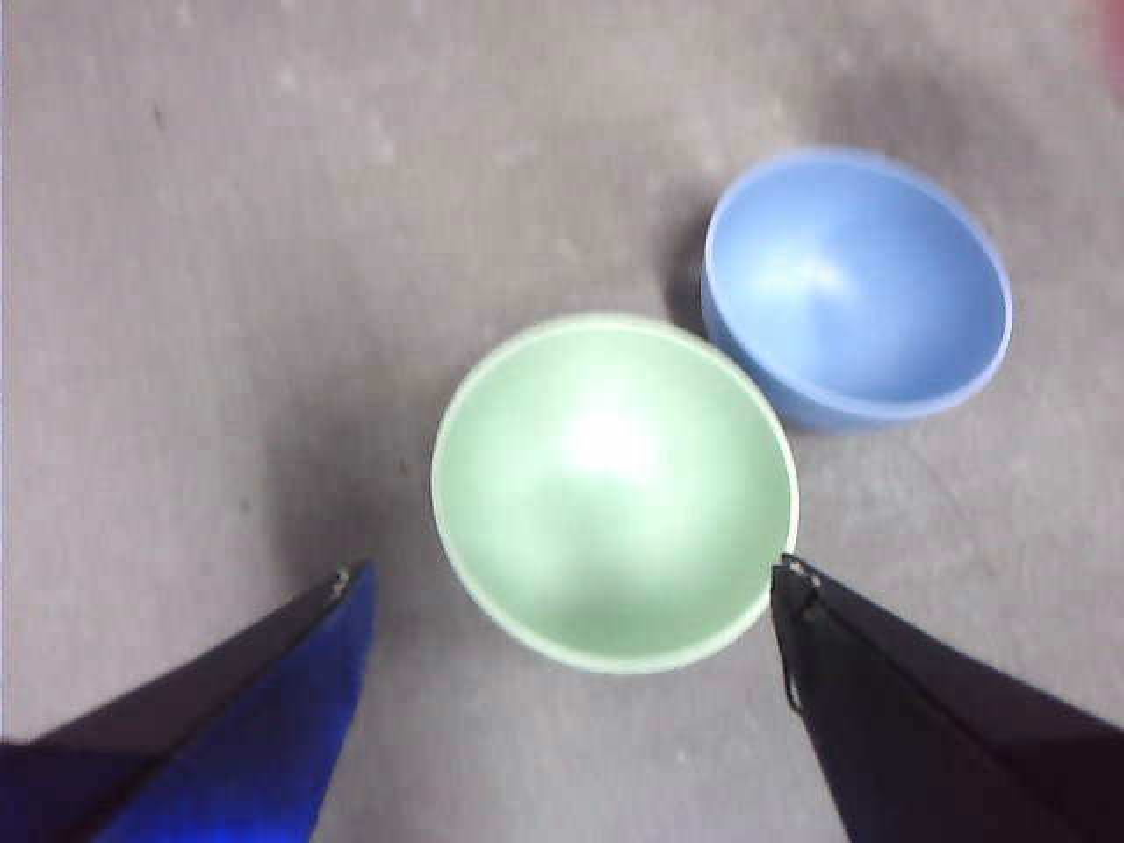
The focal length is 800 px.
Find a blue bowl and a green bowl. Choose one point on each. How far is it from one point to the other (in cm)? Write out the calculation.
Blue bowl: at (856, 290), depth: about 45.2 cm
Green bowl: at (615, 478), depth: about 39.8 cm
Difference across the image: about 17.3 cm
Depth difference = 45.2 - 39.8 = 5.4 cm
Straight-line distance = sqrt(difference across the image^2 + depth difference^2) = sqrt(17.3^2 + 5.4^2) = 18.1 cm
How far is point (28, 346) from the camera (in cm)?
40.7
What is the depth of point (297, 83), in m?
0.506
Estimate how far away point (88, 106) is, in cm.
48.1
